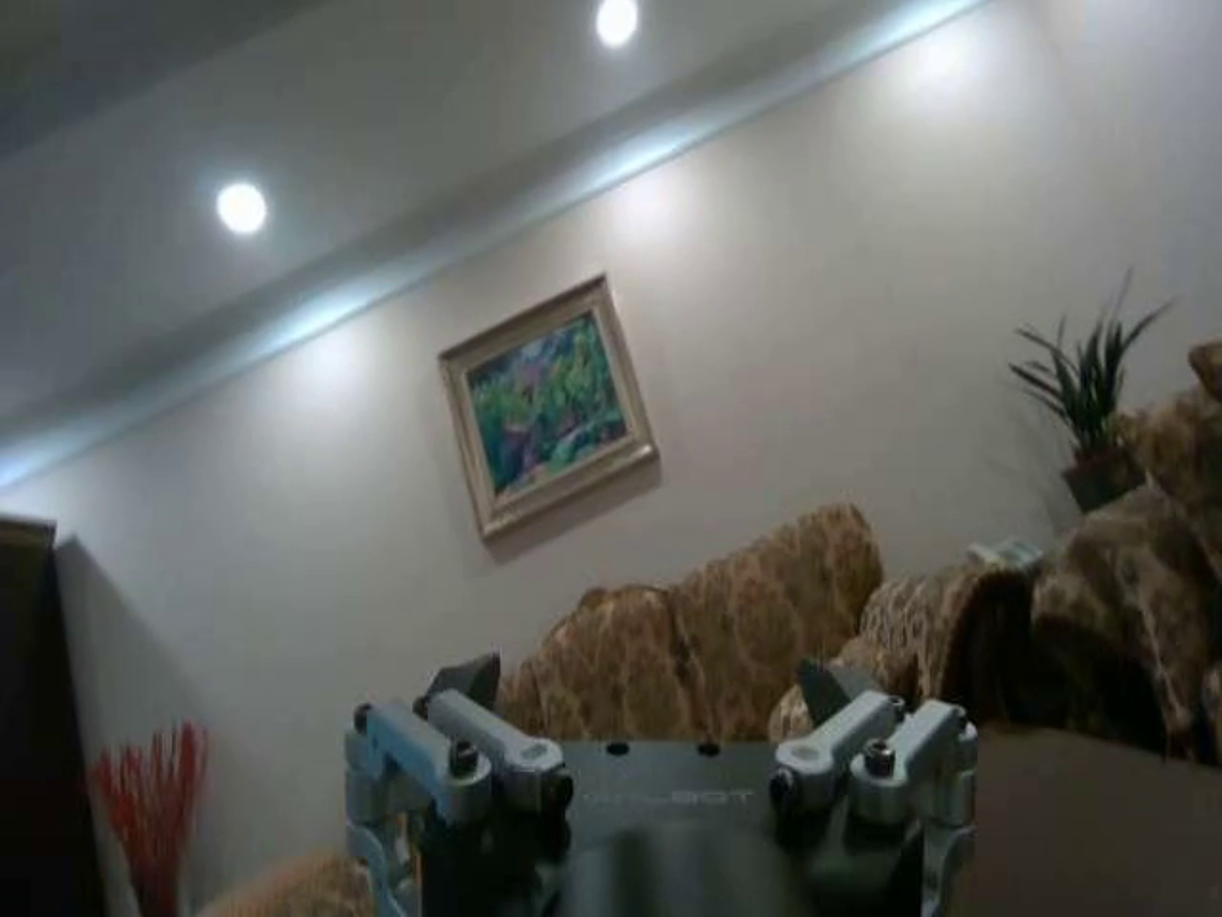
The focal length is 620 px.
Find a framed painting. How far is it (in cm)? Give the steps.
Pixel: (545, 396)
Edges: (461, 446), (630, 365)
Size in pixels = √((630 - 461)² + (446 - 365)²) = 187 px
Actual size ≈ 79.6 cm
Depth = focal length · actual size / size in pixels = 620 · 79.6 / 187 = 263.9 cm
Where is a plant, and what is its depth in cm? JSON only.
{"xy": [1079, 383], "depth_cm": 239.8}
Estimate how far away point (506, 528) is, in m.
2.685
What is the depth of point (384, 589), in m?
2.680
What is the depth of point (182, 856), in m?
2.458
